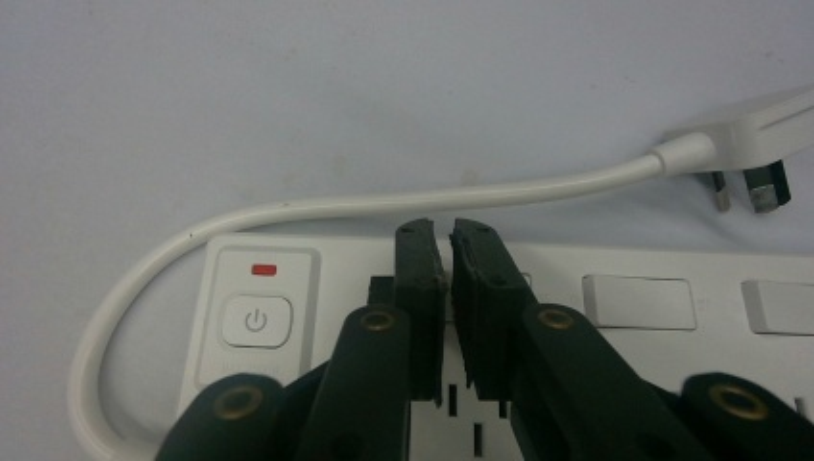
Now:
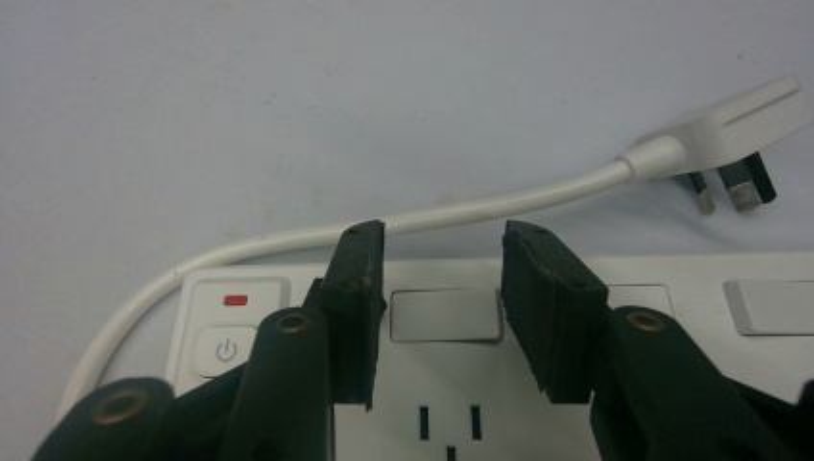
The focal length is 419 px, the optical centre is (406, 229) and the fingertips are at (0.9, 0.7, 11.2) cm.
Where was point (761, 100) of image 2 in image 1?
[799, 107]
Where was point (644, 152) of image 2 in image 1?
[675, 147]
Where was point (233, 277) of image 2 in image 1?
[260, 246]
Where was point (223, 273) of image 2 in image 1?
[249, 241]
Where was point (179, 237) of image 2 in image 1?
[192, 196]
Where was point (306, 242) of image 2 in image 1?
[328, 213]
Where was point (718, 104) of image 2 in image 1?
[752, 106]
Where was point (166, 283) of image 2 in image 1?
[181, 244]
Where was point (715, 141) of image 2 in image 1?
[748, 143]
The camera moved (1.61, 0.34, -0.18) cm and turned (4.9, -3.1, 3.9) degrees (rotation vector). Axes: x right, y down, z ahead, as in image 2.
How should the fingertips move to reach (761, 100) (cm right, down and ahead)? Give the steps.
Match in image 1: (799, 107)
Lens distortion: small
With the camera's turn undone = (799, 107) rotated by (-4.9, 3.1, -3.9) degrees = (825, 112)
Shift in x = 825 - 761 = 64 px
Pixels from centre = 825 - 406 = 419 px
Depth = (focal length * move right - pixels from centre * move ahead) / shift = (419 * 1.61 - 419 * (-0.18)) / 64 = (674.59 - (-75.42)) / 64 = 750.01 / 64 = 11.7 cm
Right of the camera = (x - centre x) * depth / focal length = (761 - 406) * 11.7 / 419 = 9.9 cm
Down from the camera = (y - centre y) * depth / focal length = (100 - 229) * 11.7 / 419 = -3.6 cm
From the fingertips = (right, down, depth) - fingertips = (9.9, -3.6, 11.7) - (0.9, 0.7, 11.2) = (9.0, -4.3, 0.5) cm
Would closing now pinch that exact spot? no
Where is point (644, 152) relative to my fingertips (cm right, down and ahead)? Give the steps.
Match in image 1: (675, 147)
Lens distortion: small
With the camera's turn undone = (675, 147) rotated by (-4.9, 3.1, -3.9) degrees = (699, 162)
Shift in x = 699 - 644 = 55 px
Pixels from centre = 699 - 406 = 293 px
Depth = (focal length * move right - pixels from centre * move ahead) / shift = (419 * 1.61 - 293 * (-0.18)) / 55 = (674.59 - (-52.74)) / 55 = 727.33 / 55 = 13.2 cm
Right of the camera = (x - centre x) * depth / focal length = (644 - 406) * 13.2 / 419 = 7.5 cm
Down from the camera = (y - centre y) * depth / focal length = (152 - 229) * 13.2 / 419 = -2.4 cm
From the fingertips = (right, down, depth) - fingertips = (7.5, -2.4, 13.2) - (0.9, 0.7, 11.2) = (6.6, -3.1, 2.0) cm
Would closing now pinch that exact spot? no
